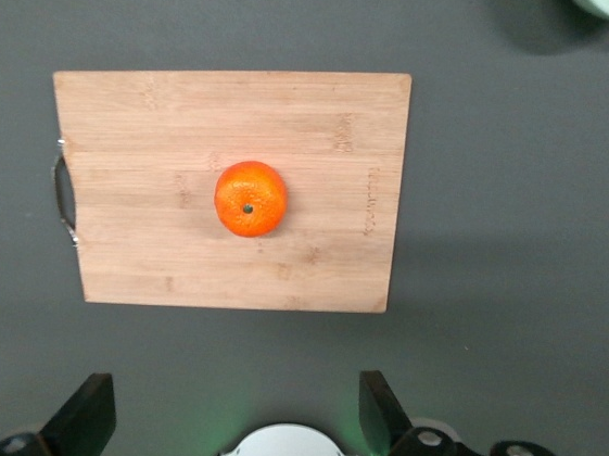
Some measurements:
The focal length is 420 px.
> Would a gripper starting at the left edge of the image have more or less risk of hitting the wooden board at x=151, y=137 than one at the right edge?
More
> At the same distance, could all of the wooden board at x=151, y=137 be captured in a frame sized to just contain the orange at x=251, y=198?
No
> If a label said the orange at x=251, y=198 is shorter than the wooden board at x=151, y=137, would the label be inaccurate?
No
